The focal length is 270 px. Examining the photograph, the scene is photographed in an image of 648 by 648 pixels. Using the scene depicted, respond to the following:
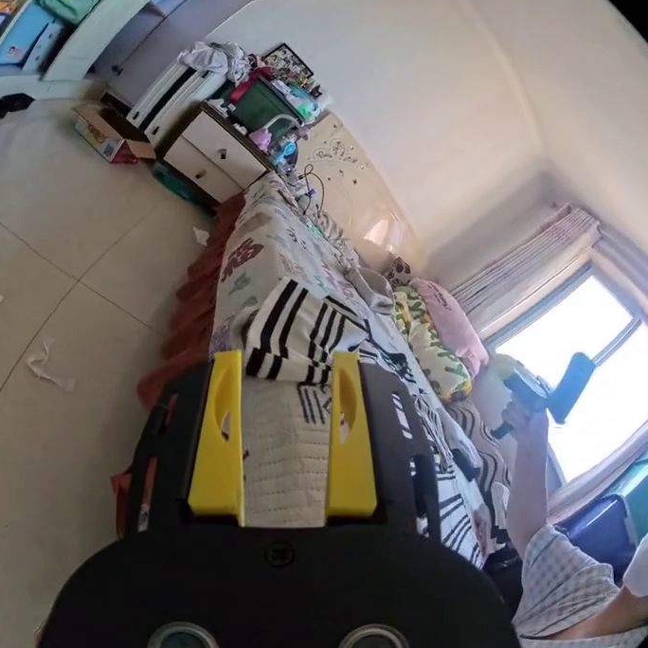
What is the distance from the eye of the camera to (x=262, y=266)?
1.725 feet

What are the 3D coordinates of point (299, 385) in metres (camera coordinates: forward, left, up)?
(0.299, 0.027, -0.070)

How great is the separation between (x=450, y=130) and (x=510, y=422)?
2.37 metres

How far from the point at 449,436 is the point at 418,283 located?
63.83 inches

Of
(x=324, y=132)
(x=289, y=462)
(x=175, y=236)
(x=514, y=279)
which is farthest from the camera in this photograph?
(x=514, y=279)

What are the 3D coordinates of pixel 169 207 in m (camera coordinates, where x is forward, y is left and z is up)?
(1.132, 0.763, 0.608)

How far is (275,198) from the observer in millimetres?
980

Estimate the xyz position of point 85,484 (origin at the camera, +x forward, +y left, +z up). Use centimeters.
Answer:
(30.2, 43.5, -29.5)

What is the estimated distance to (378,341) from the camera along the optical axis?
75.3cm

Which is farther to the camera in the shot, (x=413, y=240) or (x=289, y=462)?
(x=413, y=240)

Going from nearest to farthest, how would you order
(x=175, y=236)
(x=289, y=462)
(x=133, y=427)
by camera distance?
1. (x=289, y=462)
2. (x=133, y=427)
3. (x=175, y=236)

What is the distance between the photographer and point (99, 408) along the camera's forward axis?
41.7 cm

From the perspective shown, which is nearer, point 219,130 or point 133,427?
point 133,427

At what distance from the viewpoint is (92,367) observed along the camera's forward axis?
0.45 metres

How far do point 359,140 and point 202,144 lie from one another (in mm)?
1207

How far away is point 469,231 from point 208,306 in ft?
9.12

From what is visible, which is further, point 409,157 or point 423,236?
point 423,236

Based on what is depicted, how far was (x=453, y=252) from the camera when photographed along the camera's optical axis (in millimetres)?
2630

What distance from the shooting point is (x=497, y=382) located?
1.89 metres

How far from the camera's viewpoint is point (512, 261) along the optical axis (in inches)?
86.62

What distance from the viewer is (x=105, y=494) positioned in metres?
0.32

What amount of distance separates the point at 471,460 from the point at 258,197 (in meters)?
1.38

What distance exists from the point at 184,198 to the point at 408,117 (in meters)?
1.79
